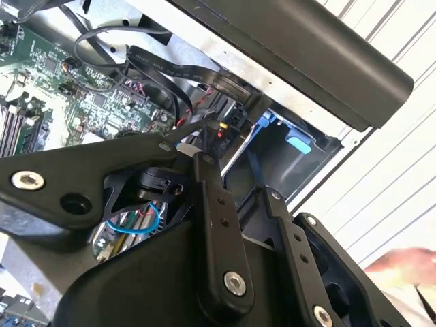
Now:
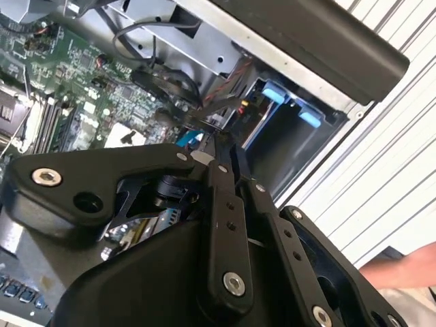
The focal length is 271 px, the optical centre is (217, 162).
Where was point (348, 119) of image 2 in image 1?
[342, 146]
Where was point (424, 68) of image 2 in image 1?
[420, 77]
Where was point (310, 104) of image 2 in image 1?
[298, 127]
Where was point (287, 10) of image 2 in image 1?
[271, 21]
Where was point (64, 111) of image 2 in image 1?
[28, 120]
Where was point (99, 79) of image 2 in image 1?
[67, 85]
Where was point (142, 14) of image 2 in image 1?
[107, 17]
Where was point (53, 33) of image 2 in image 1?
[11, 33]
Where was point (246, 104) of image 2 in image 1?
[225, 127]
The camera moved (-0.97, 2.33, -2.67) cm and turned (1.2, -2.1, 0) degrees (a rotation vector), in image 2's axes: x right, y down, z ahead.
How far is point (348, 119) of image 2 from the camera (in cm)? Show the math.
Same point in image 1: (342, 146)
Lens distortion: small
Without the rotation = (342, 146) rotated by (-1.2, 2.1, 0) degrees = (354, 151)
Shift in y = 151 − 119 = 32 px
Pixels from centre = 151 − 162 = -11 px
Depth = (focal length × move down − pixels from centre × move ahead) ÷ shift = (271 × 2.33 − (-11) × (-2.67)) ÷ 32 = (631.43 − 29.37) ÷ 32 = 602.06 ÷ 32 = 18.8 cm
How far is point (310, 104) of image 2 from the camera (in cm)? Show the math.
Same point in image 1: (298, 127)
Lens distortion: small
Without the rotation = (298, 127) rotated by (-1.2, 2.1, 0) degrees = (309, 132)
Shift in y = 132 − 104 = 28 px
Pixels from centre = 132 − 162 = -30 px
Depth = (focal length × move down − pixels from centre × move ahead) ÷ shift = (271 × 2.33 − (-30) × (-2.67)) ÷ 28 = (631.43 − 80.1) ÷ 28 = 551.33 ÷ 28 = 19.7 cm
